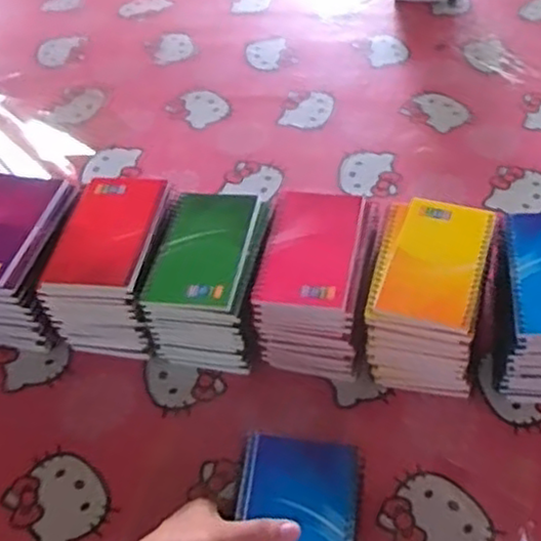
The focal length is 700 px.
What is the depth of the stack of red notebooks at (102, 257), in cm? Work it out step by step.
Endpoints: (102, 177), (102, 355)
Actual span ≈ 17.5 cm
Span in the image = 355 - 177 = 178 px
Depth = focal length * actual span / span in the image = 700 * 17.5 / 178 = 68.8 cm
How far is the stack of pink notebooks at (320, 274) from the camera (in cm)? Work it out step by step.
Endpoints: (319, 193), (305, 374)
Actual span ≈ 17.5 cm
Span in the image = sqrt((319 - 305)^2 + (374 - 193)^2) = 182 px
Depth = focal length * actual span / span in the image = 700 * 17.5 / 182 = 67.3 cm
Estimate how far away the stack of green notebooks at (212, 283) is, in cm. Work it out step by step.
Endpoints: (212, 193), (189, 367)
Actual span ≈ 16.9 cm
Span in the image = sqrt((212 - 189)^2 + (367 - 193)^2) = 176 px
Depth = focal length * actual span / span in the image = 700 * 16.9 / 176 = 67.2 cm
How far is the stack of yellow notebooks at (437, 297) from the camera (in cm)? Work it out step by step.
Endpoints: (441, 201), (410, 391)
Actual span ≈ 17.9 cm
Span in the image = sqrt((441 - 410)^2 + (391 - 201)^2) = 193 px
Depth = focal length * actual span / span in the image = 700 * 17.9 / 193 = 64.9 cm
